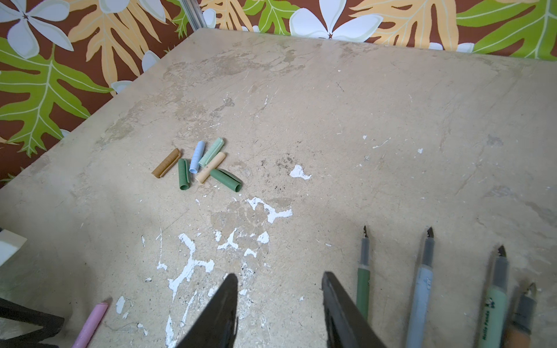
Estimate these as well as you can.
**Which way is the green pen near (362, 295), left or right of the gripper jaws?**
Right

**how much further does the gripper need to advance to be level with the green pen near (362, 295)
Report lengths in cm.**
5.6 cm

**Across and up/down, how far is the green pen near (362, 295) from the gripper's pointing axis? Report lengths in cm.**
Right by 8.3 cm, then down by 9.5 cm

